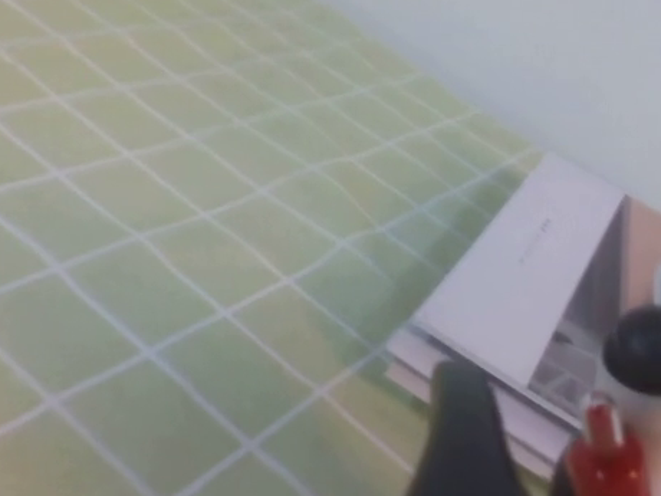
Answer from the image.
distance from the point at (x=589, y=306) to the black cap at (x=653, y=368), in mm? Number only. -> 238
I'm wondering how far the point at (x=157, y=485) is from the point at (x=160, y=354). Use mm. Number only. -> 54
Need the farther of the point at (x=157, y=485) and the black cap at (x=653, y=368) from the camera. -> point at (x=157, y=485)
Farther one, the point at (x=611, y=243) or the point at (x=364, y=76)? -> point at (x=364, y=76)
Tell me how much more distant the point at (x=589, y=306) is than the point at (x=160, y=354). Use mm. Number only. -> 75
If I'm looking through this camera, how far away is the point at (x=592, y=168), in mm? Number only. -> 565
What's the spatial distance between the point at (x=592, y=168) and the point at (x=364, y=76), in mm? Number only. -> 159
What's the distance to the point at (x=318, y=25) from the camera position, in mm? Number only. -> 598
